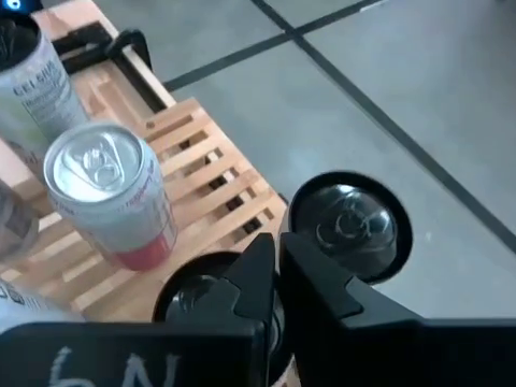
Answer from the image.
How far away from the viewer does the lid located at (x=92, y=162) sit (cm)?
Looks like 19.4 centimeters.
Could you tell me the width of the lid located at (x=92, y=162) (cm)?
I'd put it at 5.4 centimeters.
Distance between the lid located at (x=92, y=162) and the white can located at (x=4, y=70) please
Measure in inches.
I'd say 2.5 inches.
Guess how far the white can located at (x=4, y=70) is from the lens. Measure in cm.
Somewhere near 18.2 centimeters.
